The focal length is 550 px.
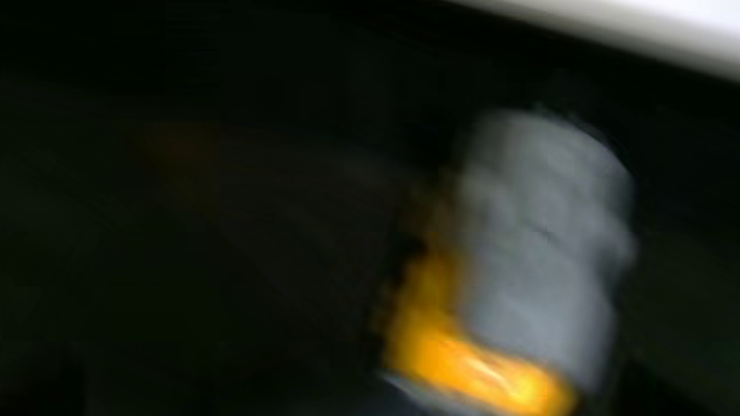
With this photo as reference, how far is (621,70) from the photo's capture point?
302 mm

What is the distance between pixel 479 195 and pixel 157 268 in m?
0.132

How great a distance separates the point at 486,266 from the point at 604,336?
0.346ft

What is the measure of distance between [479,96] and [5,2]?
23.4 cm

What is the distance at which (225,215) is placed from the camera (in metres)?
0.235

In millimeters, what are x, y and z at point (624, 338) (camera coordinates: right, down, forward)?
(111, 57, 253)

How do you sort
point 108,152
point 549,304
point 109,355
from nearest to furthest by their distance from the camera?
point 549,304
point 109,355
point 108,152

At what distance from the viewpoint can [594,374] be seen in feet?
0.803

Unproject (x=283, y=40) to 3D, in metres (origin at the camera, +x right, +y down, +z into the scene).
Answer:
(-0.043, -0.083, 0.270)

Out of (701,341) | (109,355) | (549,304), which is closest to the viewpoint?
(549,304)

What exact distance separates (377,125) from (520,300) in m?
0.121

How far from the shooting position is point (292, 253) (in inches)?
9.27

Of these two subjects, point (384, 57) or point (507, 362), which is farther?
point (384, 57)

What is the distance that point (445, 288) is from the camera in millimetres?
188

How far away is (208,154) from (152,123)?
3.0 cm

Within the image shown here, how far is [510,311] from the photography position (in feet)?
0.567

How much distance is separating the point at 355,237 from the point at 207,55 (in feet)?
0.371

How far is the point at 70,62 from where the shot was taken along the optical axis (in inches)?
9.65

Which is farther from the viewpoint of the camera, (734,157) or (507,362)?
(734,157)

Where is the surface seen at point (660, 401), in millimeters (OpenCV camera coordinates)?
(43, 29, 86)

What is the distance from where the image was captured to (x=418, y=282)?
0.208 meters

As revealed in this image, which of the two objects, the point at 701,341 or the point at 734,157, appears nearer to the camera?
the point at 701,341

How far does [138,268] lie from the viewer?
22.1 cm
